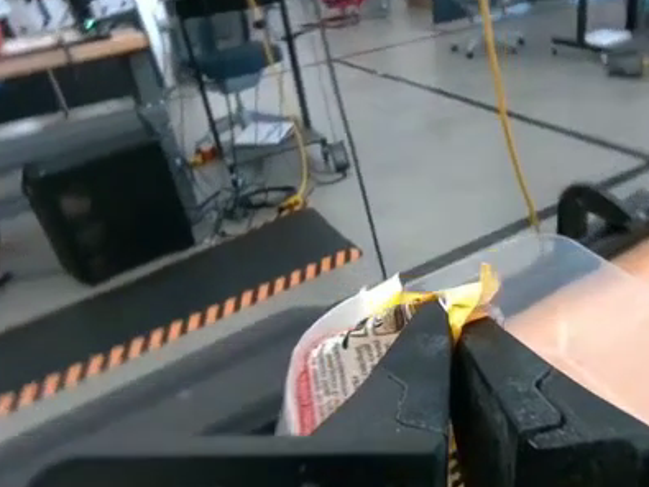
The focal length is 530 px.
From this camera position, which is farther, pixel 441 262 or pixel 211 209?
pixel 211 209

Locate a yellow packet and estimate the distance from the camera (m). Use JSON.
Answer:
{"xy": [464, 301], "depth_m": 0.098}

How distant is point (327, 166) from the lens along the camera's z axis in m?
2.726

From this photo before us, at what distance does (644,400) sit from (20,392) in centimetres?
186.2

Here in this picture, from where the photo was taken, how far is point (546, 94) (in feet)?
10.395

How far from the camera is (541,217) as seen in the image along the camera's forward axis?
1981mm

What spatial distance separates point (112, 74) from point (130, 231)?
0.706 meters

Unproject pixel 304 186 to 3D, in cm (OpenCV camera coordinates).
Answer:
(-8.3, -26.5, 253.3)

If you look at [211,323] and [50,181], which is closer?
[211,323]

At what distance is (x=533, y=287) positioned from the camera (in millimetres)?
345

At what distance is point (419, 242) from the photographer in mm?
2011

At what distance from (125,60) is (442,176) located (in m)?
1.412

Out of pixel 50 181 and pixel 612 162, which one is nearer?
pixel 50 181

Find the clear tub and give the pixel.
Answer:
(613,331)

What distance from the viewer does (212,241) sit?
7.615 ft

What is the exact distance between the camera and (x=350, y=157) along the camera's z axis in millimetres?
2765

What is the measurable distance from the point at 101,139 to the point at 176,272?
1.840 ft

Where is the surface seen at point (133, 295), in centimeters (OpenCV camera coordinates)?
(-69.3, 19.1, 209.2)

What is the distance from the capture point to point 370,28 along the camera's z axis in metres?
5.537
